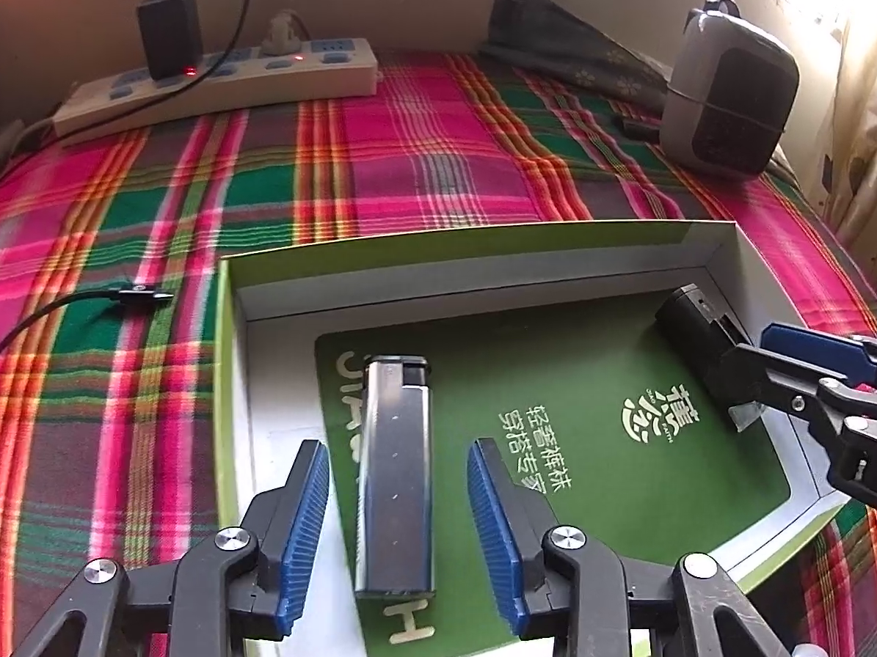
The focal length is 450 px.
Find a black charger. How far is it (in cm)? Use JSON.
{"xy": [169, 32], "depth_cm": 24.0}
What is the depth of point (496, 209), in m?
0.22
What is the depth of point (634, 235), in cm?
17.4
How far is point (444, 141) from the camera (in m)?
0.26
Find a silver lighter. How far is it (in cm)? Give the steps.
Location: (396, 476)
Endpoints: (358, 478), (432, 478)
Size in the image = 432 - 358 = 74 px
Physical size ≈ 2.2 cm
Depth = focal length · physical size / size in the image = 450 · 2.2 / 74 = 13.4 cm
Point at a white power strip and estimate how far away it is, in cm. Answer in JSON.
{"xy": [220, 87], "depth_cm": 26.6}
